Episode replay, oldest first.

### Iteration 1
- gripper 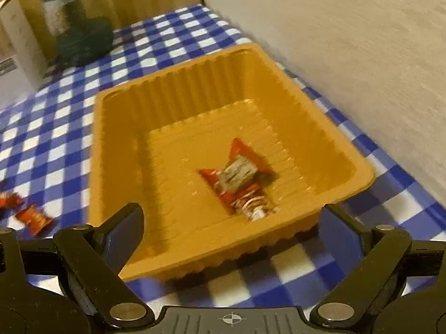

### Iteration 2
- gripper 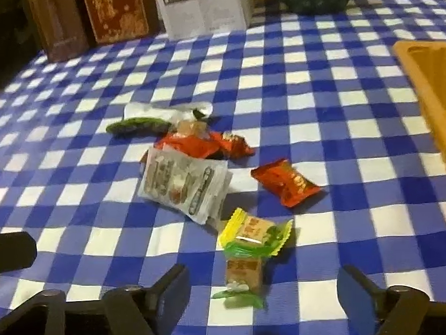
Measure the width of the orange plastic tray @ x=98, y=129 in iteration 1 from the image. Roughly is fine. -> ~8 inches.
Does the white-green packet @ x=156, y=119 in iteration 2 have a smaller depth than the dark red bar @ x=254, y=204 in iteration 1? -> No.
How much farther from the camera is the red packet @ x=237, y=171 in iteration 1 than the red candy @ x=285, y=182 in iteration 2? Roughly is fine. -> 2 inches.
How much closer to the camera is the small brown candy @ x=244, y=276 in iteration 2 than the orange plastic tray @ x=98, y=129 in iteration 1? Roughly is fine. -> 6 inches.
